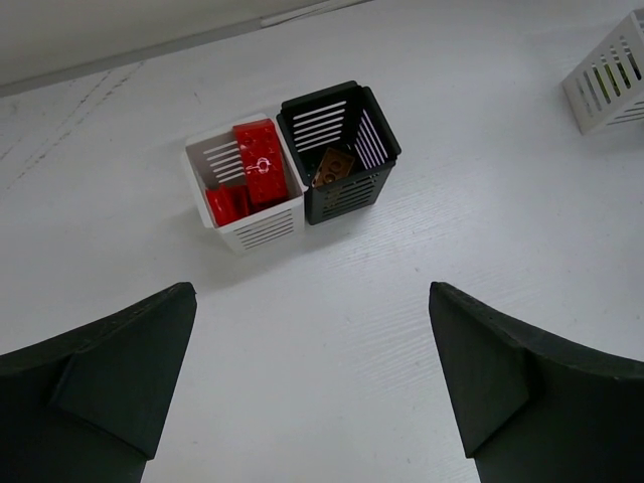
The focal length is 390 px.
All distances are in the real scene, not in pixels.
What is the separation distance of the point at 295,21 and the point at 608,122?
0.377 m

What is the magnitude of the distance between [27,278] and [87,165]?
0.129 metres

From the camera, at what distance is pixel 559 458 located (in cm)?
7.0

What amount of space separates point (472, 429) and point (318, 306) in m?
0.291

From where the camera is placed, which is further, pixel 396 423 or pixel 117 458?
pixel 396 423

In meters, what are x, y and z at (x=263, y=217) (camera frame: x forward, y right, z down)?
(0.309, -0.048, -0.023)

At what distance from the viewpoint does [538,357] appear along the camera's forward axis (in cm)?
7.5

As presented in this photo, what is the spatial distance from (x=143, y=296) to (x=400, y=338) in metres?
0.260

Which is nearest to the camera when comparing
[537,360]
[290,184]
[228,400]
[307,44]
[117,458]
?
[537,360]

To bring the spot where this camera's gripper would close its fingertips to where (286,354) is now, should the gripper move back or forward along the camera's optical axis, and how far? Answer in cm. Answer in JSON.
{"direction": "forward", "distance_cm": 23.3}

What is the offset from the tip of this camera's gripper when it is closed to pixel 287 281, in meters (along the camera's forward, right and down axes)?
(0.250, -0.032, 0.018)

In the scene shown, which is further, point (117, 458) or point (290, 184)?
point (290, 184)

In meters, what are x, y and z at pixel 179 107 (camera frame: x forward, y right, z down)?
(0.441, -0.164, -0.158)

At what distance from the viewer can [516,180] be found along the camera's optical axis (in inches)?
17.26

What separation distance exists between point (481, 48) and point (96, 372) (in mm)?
535

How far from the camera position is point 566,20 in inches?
19.48

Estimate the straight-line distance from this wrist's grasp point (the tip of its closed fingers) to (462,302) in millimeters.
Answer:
57

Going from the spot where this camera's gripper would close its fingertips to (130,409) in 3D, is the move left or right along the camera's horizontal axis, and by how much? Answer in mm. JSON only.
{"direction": "left", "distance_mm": 45}

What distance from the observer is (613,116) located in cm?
41.8

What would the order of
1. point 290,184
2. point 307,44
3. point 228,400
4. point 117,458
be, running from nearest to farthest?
point 117,458 → point 290,184 → point 228,400 → point 307,44

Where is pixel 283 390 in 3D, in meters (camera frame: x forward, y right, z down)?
(0.374, -0.040, 0.137)

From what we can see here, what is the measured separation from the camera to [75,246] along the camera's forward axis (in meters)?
0.398

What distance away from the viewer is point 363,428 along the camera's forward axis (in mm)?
370

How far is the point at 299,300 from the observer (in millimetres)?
396

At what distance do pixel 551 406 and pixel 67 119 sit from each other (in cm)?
51.5

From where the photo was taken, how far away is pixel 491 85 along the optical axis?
467mm
